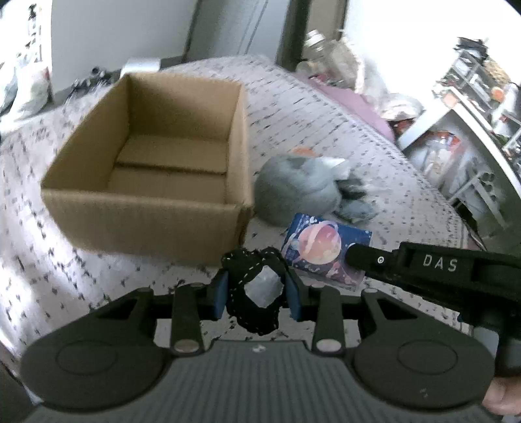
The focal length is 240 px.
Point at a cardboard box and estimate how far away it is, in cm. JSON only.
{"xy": [150, 175], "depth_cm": 26.5}
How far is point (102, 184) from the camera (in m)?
0.230
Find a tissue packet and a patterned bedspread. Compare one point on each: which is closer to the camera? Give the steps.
Tissue packet: at (315, 244), depth ≈ 19.8 cm
Patterned bedspread: at (55, 269), depth ≈ 17.3 cm
Compare the depths: 17.3 < 19.8
Closer: patterned bedspread
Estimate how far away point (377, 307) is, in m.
0.076
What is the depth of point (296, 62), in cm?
69.8
